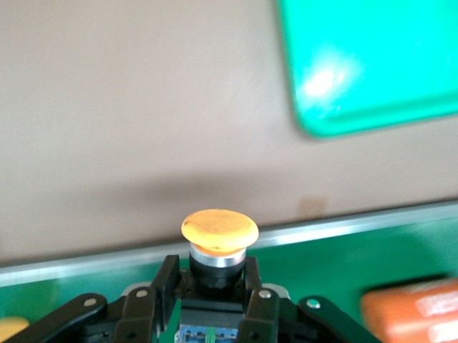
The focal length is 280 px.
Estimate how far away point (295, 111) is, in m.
0.275
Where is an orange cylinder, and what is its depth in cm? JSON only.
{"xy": [413, 314], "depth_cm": 22.7}
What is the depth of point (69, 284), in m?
0.225
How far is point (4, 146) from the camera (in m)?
0.277
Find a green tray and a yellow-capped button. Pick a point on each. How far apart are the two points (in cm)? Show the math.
Green tray: at (373, 63), depth ≈ 27.0 cm
Yellow-capped button: at (218, 231), depth ≈ 13.2 cm
Gap in the image plane ≈ 19.9 cm
Depth gap = 27.0 - 13.2 = 13.8 cm
Straight-line distance = √(gap in the image plane² + depth gap²) = √(19.9² + 13.8²) = 24.2 cm
